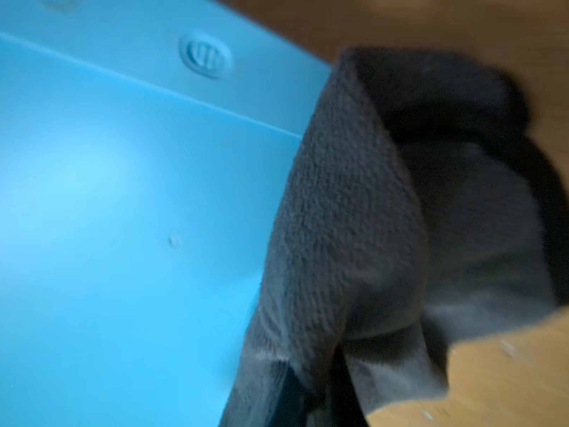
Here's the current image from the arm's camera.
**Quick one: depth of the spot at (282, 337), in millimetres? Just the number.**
77

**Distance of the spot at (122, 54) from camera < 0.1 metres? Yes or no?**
Yes

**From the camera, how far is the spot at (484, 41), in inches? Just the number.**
3.5

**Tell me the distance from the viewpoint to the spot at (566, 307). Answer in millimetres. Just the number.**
106

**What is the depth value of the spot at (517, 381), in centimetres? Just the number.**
12.3

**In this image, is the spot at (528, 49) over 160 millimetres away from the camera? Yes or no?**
No

